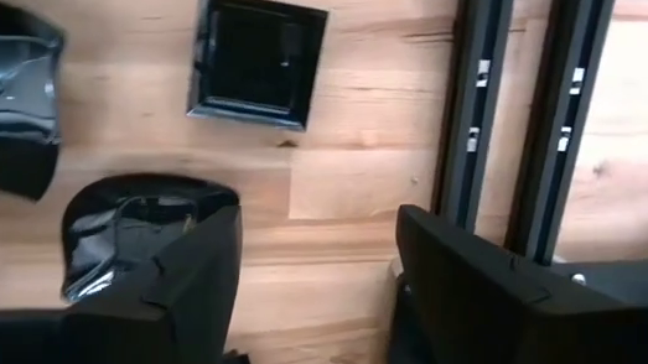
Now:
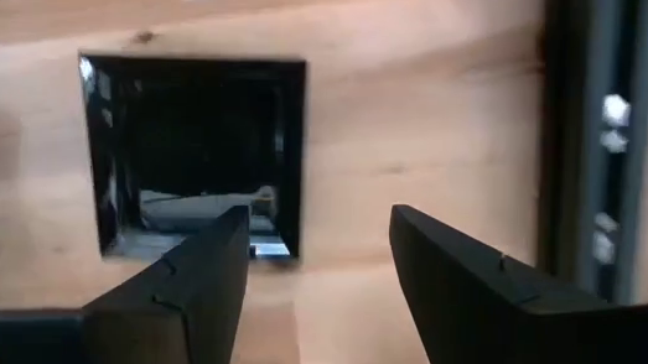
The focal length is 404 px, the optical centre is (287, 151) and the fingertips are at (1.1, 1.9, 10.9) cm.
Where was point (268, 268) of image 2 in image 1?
[281, 142]
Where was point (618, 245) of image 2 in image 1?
[479, 143]
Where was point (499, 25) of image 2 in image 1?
[433, 12]
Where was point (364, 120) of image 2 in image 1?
[352, 56]
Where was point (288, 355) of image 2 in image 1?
[281, 204]
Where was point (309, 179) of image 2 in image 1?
[317, 87]
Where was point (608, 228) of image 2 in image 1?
[475, 133]
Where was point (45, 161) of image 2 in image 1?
[149, 54]
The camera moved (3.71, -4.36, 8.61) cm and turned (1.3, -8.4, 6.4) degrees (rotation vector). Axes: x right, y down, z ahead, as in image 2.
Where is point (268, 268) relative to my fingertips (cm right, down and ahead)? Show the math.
In image 1: (281, 142)
Lens distortion: small
Without the rotation = (281, 142) rotated by (-1.3, 8.4, -6.4) degrees = (340, 149)
Shift in y = 149 − 268 = -119 px
Pixels from centre = 149 − 151 = -2 px
Depth = (focal length × move down − pixels from centre × move ahead) / shift = (404 × (-4.36) − (-2) × 8.61) / (-119) = (-1761.44 − (-17.22)) / (-119) = -1744.22 / (-119) = 14.7 cm
Right of the camera = (x − centre x) × depth / focal length = (268 − 287) × 14.7 / 404 = -0.7 cm
Down from the camera = (y − centre y) × depth / focal length = (268 − 151) × 14.7 / 404 = 4.3 cm
From the fingertips = (right, down, depth) − fingertips = (-0.7, 4.3, 14.7) − (1.1, 1.9, 10.9) = (-1.8, 2.4, 3.8) cm
Would closing now pinch that exact spot? no
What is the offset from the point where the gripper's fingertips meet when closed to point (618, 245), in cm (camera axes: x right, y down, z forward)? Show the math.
In image 1: (479, 143)
Lens distortion: small
Without the rotation = (479, 143) rotated by (-1.3, 8.4, -6.4) degrees = (555, 125)
Shift in y = 125 − 245 = -120 px
Pixels from centre = 125 − 151 = -26 px
Depth = (focal length × move down − pixels from centre × move ahead) / shift = (404 × (-4.36) − (-26) × 8.61) / (-120) = (-1761.44 − (-223.86)) / (-120) = -1537.58 / (-120) = 12.8 cm
Right of the camera = (x − centre x) × depth / focal length = (618 − 287) × 12.8 / 404 = 10.5 cm
Down from the camera = (y − centre y) × depth / focal length = (245 − 151) × 12.8 / 404 = 3.0 cm
From the fingertips = (right, down, depth) − fingertips = (10.5, 3.0, 12.8) − (1.1, 1.9, 10.9) = (9.4, 1.1, 1.9) cm
Would closing now pinch that exact spot? no
